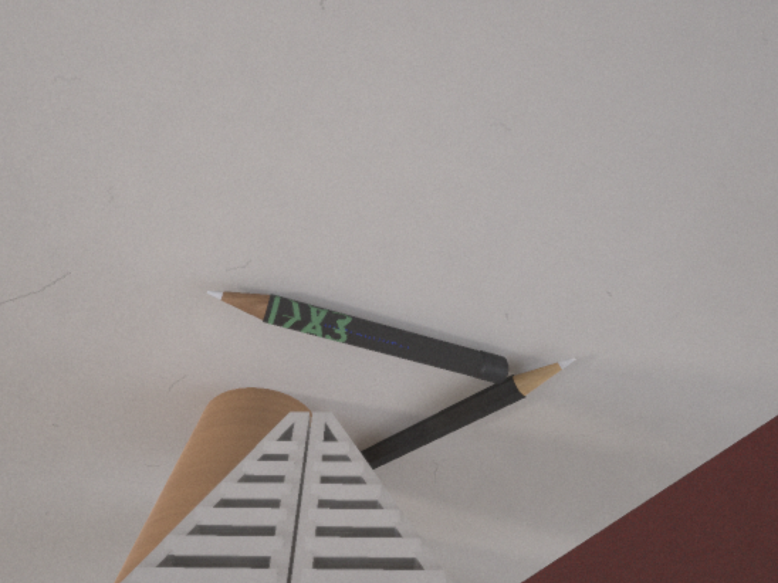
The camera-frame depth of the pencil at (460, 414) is 17.1 cm.
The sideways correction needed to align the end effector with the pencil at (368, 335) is 1.6 cm right.
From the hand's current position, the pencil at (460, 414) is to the right.
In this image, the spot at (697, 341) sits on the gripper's right.
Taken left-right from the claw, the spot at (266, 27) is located 0.8 cm left.
